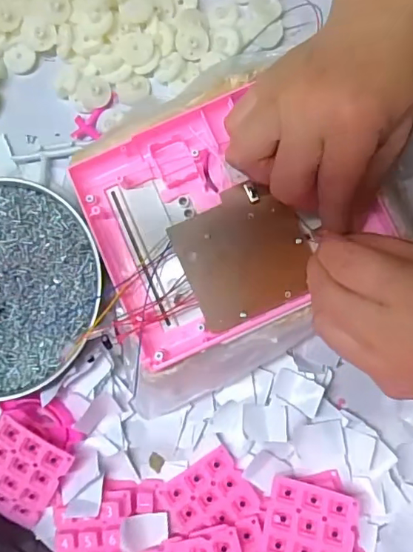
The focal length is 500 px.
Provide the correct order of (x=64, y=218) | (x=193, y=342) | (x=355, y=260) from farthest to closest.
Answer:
(x=64, y=218), (x=193, y=342), (x=355, y=260)

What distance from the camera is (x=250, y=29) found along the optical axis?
0.331m

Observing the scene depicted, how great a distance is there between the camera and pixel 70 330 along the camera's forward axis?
0.321 meters

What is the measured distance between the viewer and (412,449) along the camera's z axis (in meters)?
0.316

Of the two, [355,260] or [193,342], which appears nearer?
[355,260]

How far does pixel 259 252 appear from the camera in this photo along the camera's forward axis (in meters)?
0.295

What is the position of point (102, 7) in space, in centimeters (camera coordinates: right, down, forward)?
(-7.1, -18.3, 32.4)

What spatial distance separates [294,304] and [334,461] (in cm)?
10.4

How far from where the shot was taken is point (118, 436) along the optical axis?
1.082ft

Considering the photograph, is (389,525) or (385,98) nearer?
(385,98)

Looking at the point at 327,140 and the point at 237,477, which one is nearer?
the point at 327,140

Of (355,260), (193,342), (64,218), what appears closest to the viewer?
(355,260)

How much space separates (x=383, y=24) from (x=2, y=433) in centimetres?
31.2

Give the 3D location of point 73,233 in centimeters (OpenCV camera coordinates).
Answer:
(-8.6, -2.9, 32.5)

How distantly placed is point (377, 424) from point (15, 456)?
22.2 centimetres

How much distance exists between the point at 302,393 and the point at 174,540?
11.2 cm

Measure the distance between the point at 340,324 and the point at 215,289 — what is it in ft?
0.261

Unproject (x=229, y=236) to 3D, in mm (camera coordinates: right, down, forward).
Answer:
(14, -24, 295)

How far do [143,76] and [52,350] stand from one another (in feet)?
0.636

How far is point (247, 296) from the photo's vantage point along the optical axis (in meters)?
0.293

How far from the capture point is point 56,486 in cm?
31.5

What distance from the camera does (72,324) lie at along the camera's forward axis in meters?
0.322

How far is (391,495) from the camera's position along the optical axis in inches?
12.33
